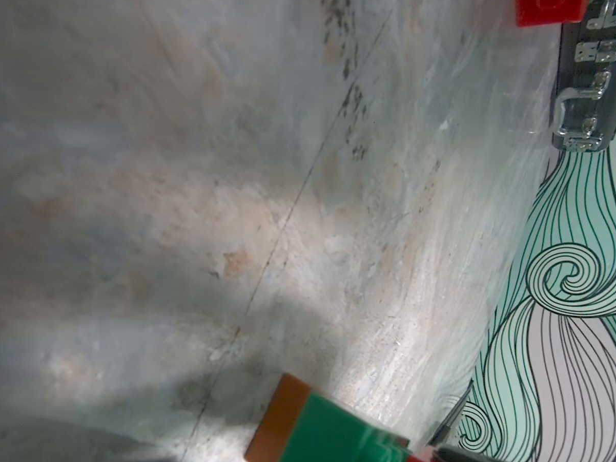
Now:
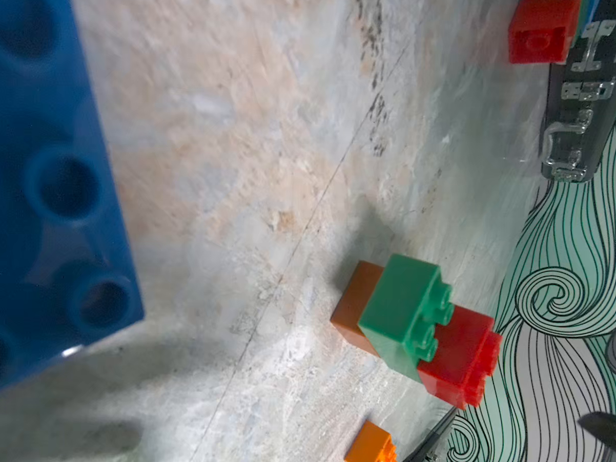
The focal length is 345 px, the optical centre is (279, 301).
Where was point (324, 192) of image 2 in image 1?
[287, 216]
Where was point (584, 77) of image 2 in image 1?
[601, 35]
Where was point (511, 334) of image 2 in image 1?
[522, 317]
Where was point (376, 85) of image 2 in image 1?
[349, 73]
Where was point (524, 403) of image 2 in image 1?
[537, 388]
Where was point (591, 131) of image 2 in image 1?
[608, 96]
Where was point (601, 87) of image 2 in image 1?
out of view
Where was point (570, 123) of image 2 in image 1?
[584, 88]
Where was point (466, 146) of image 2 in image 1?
[468, 129]
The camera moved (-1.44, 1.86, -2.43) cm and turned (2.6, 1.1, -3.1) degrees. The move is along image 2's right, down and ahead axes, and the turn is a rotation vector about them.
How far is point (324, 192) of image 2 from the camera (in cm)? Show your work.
Match in image 1: (287, 216)
Lens distortion: small, but non-square pixels can throw off triangulation
Depth ≈ 12.4 cm
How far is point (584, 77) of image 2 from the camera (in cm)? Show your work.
Match in image 1: (601, 35)
Lens distortion: small, but non-square pixels can throw off triangulation
Depth ≈ 34.2 cm
